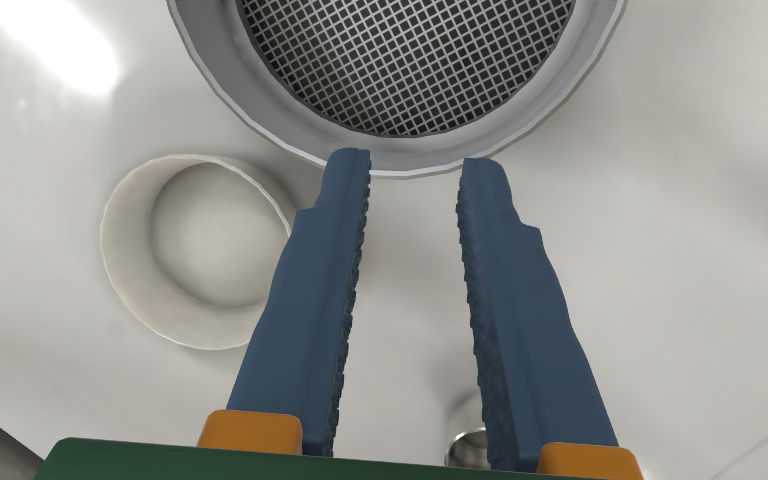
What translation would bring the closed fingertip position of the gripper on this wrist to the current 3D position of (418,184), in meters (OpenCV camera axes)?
(0.009, -0.011, 0.126)

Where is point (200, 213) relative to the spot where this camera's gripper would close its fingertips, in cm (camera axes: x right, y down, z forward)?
(-10.6, 0.3, 14.3)

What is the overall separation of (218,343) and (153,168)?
3.64 inches

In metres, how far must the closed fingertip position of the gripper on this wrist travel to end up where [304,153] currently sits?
0.05

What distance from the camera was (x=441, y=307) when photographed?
1.021 ft

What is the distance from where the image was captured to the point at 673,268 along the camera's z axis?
0.29m

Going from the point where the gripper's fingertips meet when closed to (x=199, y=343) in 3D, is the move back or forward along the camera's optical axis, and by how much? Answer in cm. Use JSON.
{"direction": "forward", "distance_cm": 13.1}

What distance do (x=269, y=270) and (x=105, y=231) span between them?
8.3 cm

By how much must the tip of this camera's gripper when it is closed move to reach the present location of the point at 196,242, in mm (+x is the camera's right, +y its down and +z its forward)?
(-110, 19, 148)

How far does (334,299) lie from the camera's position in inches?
4.07

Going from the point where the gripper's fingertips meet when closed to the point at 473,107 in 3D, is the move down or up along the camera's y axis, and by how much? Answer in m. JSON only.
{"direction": "up", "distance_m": 0.036}

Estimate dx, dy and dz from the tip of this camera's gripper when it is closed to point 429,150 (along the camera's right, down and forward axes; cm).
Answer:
(1.0, -1.9, 6.8)

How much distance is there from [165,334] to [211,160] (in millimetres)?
96

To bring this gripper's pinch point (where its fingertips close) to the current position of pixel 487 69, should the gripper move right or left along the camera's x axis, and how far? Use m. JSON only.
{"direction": "right", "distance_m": 0.032}

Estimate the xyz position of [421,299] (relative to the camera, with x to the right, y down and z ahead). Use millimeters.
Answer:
(20, 32, 311)

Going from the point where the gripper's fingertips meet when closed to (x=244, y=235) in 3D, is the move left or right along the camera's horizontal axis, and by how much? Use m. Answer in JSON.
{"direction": "left", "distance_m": 0.083}

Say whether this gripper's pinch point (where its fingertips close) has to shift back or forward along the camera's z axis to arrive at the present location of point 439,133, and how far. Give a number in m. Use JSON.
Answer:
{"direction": "forward", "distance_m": 0.067}

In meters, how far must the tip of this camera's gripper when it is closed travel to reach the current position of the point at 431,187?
0.13

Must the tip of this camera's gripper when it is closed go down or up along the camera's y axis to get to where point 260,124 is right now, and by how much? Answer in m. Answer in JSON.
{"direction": "up", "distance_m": 0.023}

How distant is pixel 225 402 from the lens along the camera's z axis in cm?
34.7
